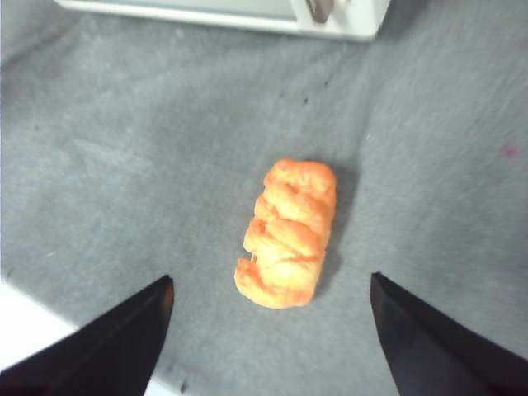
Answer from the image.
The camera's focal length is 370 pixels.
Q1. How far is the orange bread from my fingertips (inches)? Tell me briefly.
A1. 5.0 in, roughly.

